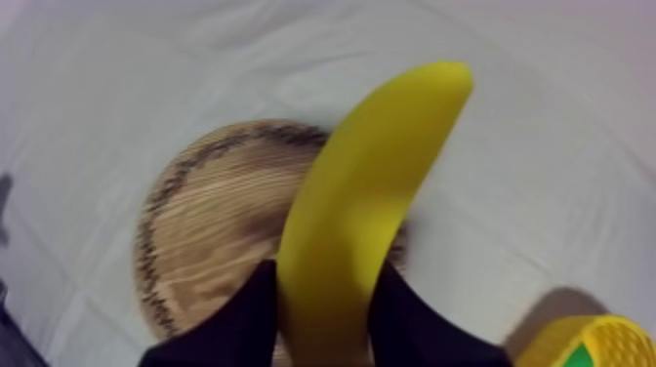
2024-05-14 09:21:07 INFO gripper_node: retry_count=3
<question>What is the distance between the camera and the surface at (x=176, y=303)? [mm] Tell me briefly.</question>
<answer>The surface at (x=176, y=303) sits 384 millimeters from the camera.</answer>
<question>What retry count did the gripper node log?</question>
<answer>The gripper node logged a retry count of 3.</answer>
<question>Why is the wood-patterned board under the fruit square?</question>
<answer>The board isn't square; it's round.</answer>
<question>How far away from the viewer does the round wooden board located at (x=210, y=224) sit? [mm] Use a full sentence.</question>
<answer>The depth at the round wooden board located at (x=210, y=224) is 399 millimeters.</answer>
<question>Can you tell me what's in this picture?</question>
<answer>A dark gripper holds a yellow banana above a round, wood-patterned board on a pale surface, with a yellow and green object in the lower right corner.</answer>
